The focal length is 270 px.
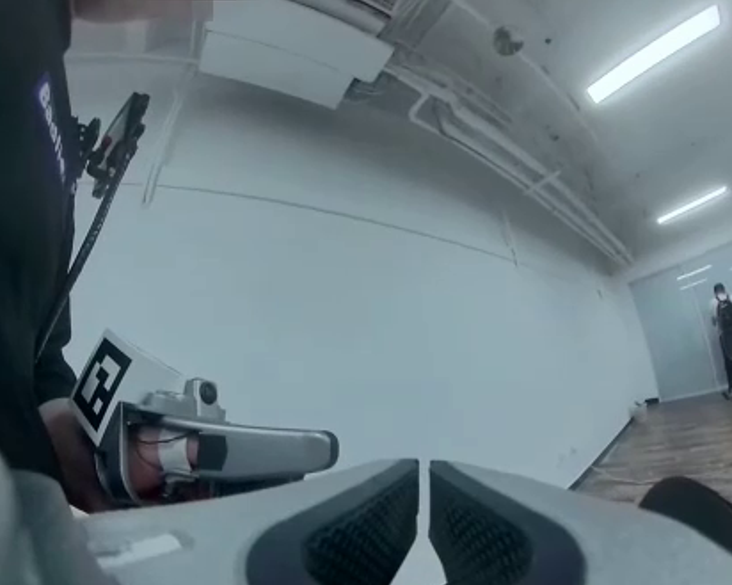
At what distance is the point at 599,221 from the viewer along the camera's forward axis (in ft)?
7.813

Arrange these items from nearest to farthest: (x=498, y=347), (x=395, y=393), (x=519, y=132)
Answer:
(x=395, y=393), (x=498, y=347), (x=519, y=132)

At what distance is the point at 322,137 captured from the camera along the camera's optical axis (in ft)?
5.550

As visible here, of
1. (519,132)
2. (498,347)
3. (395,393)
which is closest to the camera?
(395,393)

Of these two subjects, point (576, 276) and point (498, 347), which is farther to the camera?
point (576, 276)

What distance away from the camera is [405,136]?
6.981 feet

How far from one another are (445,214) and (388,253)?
69.2 centimetres

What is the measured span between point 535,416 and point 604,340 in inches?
83.62

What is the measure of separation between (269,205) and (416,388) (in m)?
1.183

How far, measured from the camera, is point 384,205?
168.0cm

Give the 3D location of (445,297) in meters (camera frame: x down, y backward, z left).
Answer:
(0.028, -1.585, -0.479)

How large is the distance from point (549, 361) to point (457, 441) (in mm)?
1227

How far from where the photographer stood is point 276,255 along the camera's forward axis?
4.173 ft

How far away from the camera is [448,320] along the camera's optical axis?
5.000 ft

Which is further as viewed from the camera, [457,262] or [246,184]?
[457,262]

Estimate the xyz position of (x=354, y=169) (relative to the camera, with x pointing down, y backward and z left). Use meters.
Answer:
(-0.788, -1.695, 0.092)

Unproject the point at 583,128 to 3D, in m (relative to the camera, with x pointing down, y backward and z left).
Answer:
(-1.976, -2.204, -2.327)

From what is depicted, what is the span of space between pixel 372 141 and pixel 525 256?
1.675 m

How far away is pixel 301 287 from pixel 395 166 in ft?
3.938

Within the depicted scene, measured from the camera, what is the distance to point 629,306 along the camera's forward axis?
325.1 centimetres

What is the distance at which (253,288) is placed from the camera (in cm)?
116.8

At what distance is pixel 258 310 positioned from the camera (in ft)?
3.743

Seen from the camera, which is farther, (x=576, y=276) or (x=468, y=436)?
(x=576, y=276)
